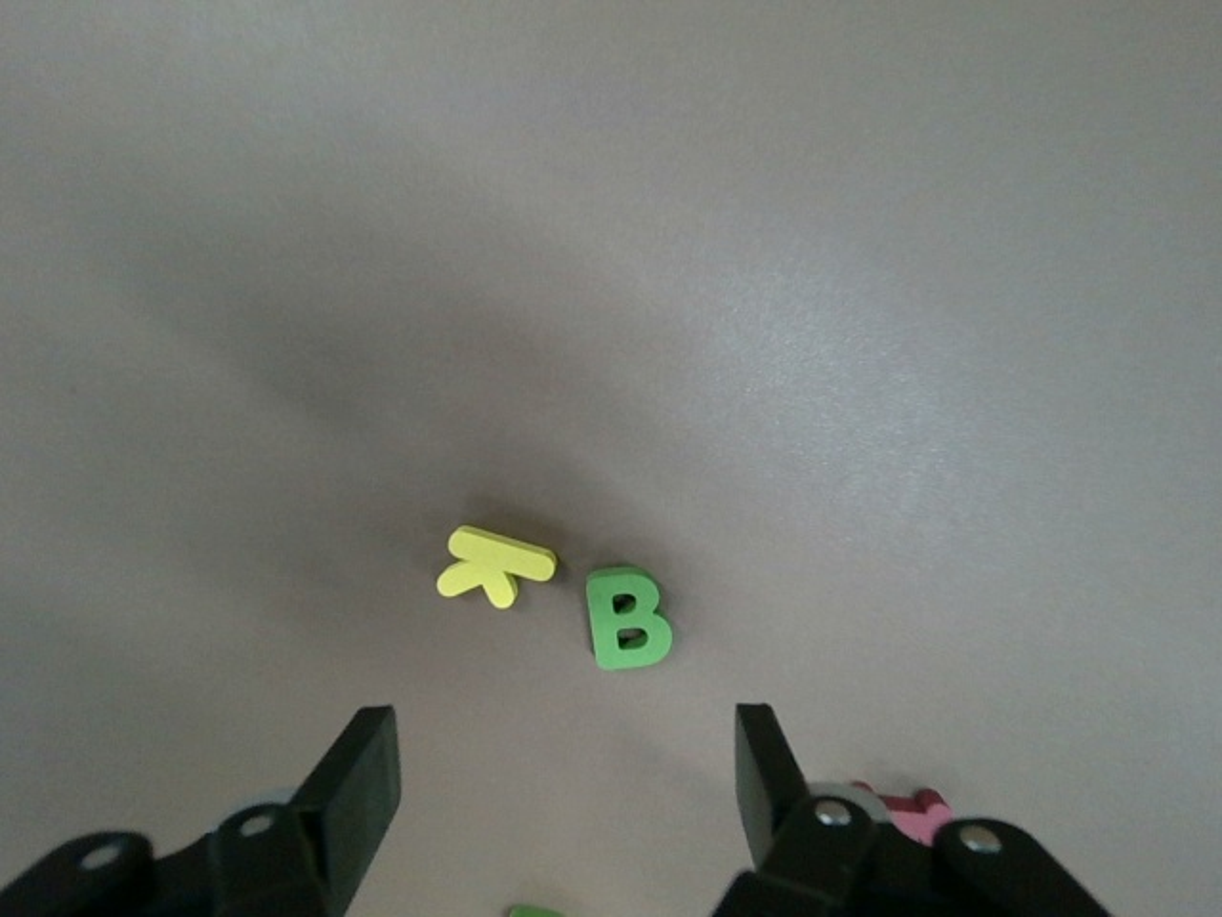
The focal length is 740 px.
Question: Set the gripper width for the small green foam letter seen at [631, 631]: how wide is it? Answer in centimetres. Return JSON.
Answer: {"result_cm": 2.3}

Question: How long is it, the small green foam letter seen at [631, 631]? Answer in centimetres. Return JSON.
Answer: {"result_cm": 3.2}

